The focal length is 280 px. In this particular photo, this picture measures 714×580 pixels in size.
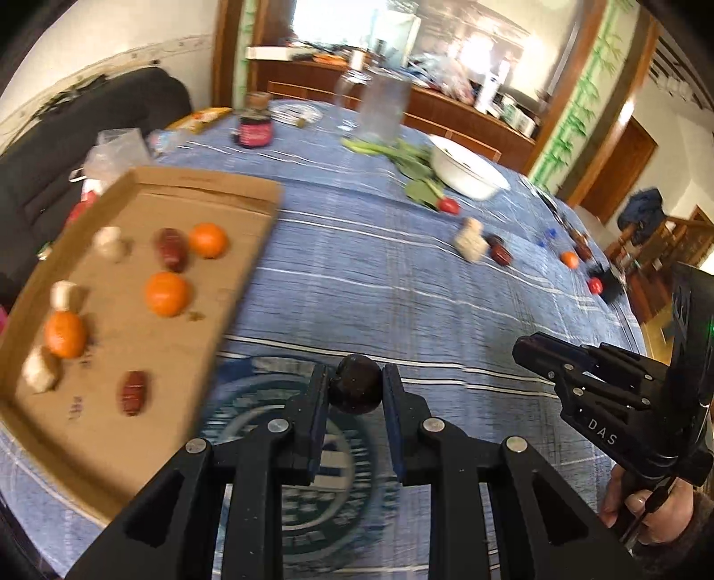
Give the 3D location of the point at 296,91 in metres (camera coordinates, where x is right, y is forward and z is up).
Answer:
(-0.239, 0.848, 0.841)

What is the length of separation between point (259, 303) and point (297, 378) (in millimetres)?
68

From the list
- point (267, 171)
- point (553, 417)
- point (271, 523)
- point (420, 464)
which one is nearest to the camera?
point (271, 523)

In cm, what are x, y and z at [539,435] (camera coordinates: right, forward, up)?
(16.5, 18.4, -12.1)

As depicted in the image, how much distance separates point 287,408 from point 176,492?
0.160 ft

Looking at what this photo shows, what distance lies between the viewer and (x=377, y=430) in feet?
0.554

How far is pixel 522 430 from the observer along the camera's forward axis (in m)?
0.185

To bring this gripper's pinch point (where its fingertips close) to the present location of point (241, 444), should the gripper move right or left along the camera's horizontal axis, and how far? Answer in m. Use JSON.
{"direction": "left", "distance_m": 0.033}

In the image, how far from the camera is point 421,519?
0.435ft

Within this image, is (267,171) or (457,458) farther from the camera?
(267,171)

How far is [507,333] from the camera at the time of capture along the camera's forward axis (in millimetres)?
245

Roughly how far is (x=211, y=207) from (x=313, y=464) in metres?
0.274

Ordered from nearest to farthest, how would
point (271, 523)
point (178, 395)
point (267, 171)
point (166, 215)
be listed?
1. point (271, 523)
2. point (178, 395)
3. point (166, 215)
4. point (267, 171)

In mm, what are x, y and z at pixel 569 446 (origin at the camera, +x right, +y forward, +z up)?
(209, 179, -144)

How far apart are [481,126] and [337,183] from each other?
2.548 ft

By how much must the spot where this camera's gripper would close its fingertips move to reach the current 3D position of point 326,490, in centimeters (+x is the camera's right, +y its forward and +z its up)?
(-1.8, 0.7, -8.2)

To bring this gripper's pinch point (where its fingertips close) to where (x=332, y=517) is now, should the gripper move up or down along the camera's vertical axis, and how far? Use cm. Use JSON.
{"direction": "down", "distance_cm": 9.7}

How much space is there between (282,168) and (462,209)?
26.2cm

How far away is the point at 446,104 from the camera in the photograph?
0.723m

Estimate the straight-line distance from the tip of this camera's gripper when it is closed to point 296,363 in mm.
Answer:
69

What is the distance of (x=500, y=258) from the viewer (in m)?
0.302

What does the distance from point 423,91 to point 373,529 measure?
1054 millimetres

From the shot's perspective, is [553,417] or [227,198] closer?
[553,417]

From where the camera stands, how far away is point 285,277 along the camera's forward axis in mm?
226

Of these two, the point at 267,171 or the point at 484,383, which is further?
the point at 267,171

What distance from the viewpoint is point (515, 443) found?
0.064 meters

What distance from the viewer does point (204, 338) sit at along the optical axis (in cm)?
17.5
